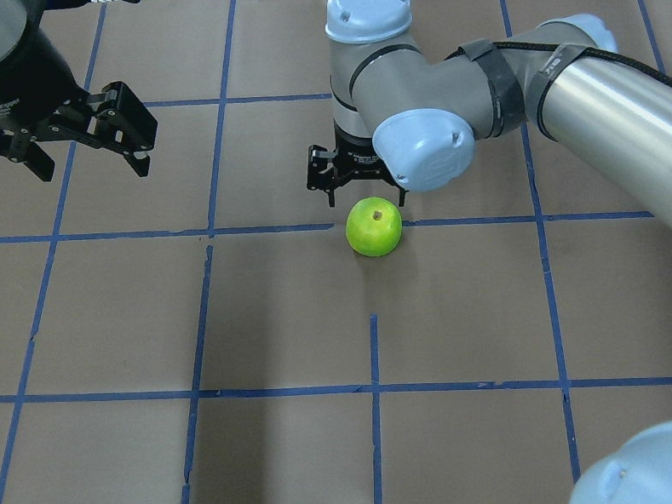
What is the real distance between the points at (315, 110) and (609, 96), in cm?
61.7
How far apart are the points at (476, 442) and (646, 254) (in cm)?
36.0
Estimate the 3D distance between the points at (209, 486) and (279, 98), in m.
0.597
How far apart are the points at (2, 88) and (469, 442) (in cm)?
63.0
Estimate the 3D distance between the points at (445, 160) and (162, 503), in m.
0.566
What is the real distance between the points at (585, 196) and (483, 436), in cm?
38.4
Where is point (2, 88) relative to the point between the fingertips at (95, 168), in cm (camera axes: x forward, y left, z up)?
-15.3, -0.5, 3.6
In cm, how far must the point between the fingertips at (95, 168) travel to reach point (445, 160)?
32.0
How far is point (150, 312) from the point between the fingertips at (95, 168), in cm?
34.7
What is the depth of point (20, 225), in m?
0.913
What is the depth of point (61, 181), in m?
0.945
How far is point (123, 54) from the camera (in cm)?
104.4
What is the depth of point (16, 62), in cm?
39.7
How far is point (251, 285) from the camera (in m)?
0.858
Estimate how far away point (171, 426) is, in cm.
77.9
